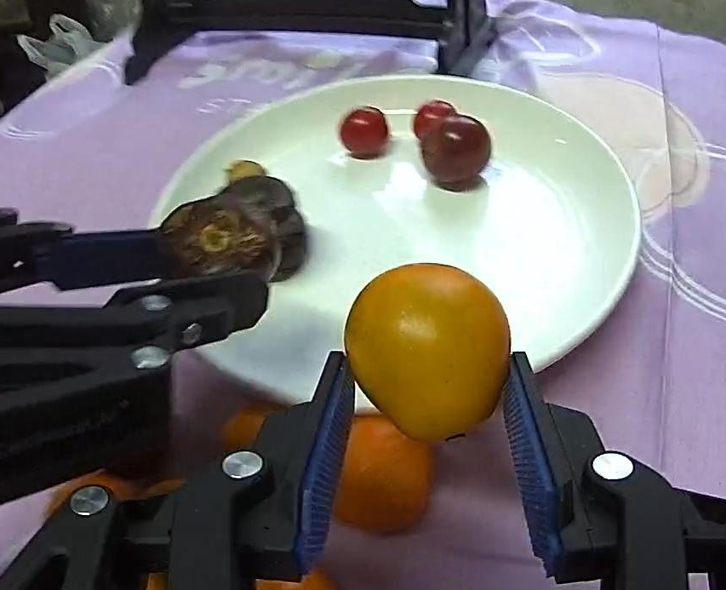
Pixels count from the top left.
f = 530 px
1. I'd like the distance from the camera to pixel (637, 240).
21.3cm.
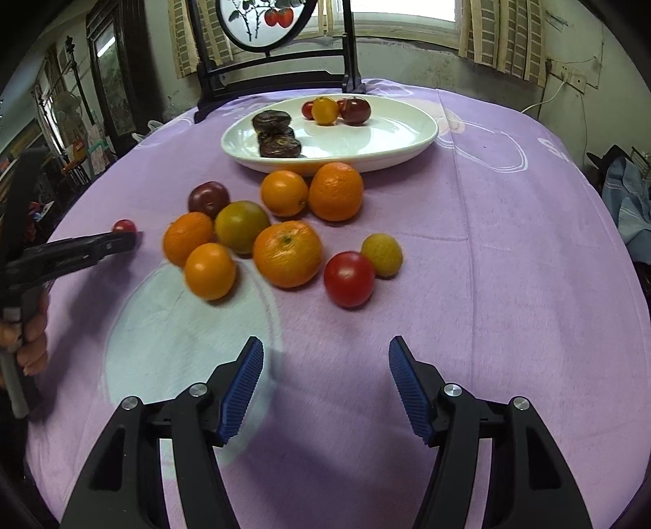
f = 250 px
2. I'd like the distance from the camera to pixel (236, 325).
14.7cm.
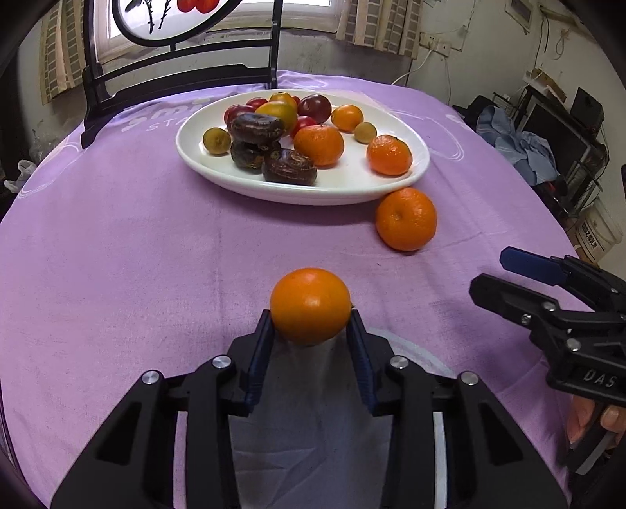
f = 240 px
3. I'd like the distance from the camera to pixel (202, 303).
12.7cm.
